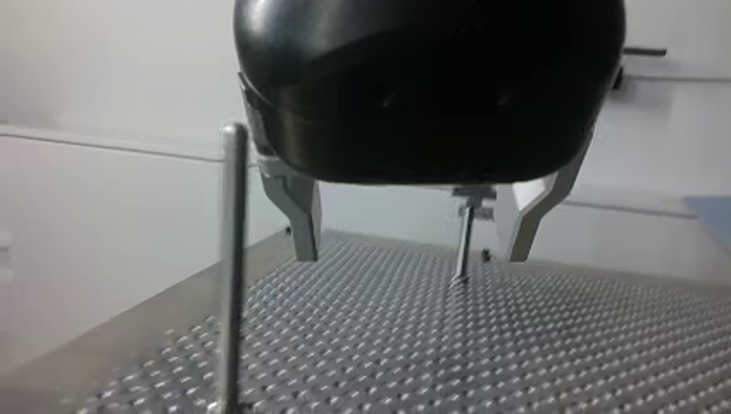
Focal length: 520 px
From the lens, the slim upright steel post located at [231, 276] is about 269 millimetres away.
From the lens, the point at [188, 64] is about 1487 millimetres away.
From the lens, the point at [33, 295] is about 1436 millimetres away.
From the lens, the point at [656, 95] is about 1264 millimetres away.
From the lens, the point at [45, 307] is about 1437 millimetres away.
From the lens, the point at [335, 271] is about 562 millimetres away.
